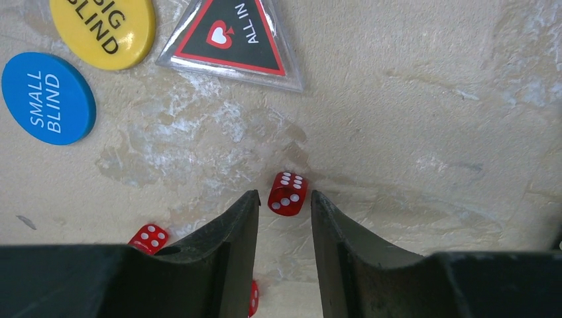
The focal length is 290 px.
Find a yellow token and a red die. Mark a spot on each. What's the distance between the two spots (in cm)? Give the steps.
Yellow token: at (106, 28), depth: about 13.6 cm
Red die: at (287, 193), depth: about 14.3 cm
Difference across the image: about 11.8 cm
Depth difference = 14.3 - 13.6 = 0.7 cm
Distance = sqrt(difference across the image^2 + depth difference^2) = sqrt(11.8^2 + 0.7^2) = 11.8 cm
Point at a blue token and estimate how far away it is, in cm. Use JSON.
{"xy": [46, 89], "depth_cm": 15.2}
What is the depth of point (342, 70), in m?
0.135
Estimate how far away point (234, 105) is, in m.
0.148
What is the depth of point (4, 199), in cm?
19.1
